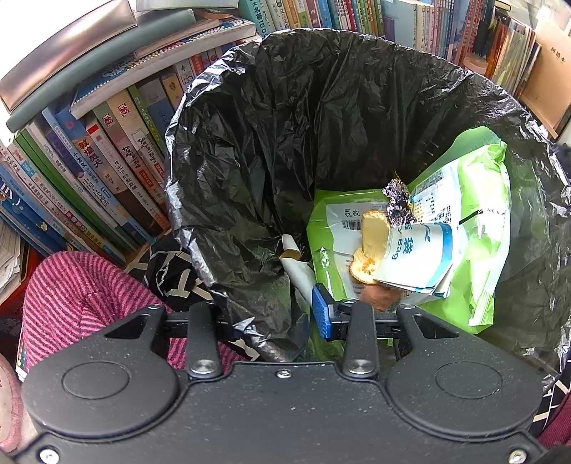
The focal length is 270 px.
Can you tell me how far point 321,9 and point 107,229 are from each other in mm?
404

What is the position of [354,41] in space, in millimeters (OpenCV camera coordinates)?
(65, -170, 197)

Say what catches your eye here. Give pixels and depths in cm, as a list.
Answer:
- pink striped garment (78,292): 14.2 cm
- green snack bag (478,221): 15.8 cm
- black trash bag (285,125): 22.3 cm

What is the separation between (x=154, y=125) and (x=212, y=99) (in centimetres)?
16.2

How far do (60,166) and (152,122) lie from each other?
115mm

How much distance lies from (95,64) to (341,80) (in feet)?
0.759

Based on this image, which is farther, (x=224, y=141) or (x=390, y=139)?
(x=390, y=139)

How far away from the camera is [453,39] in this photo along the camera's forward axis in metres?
0.348

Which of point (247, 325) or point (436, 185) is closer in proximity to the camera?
point (247, 325)

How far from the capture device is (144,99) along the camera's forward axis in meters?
0.232

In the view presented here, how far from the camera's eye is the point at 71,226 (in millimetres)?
243

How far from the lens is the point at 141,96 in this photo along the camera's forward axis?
0.227 meters

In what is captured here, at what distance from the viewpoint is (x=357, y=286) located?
25.6 cm

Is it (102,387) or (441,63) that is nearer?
(102,387)

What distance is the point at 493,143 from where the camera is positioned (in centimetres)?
17.3

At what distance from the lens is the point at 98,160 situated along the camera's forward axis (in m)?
0.232

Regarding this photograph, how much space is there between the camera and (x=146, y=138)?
0.846 ft

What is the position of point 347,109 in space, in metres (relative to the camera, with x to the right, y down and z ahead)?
(0.062, -0.116, 0.243)
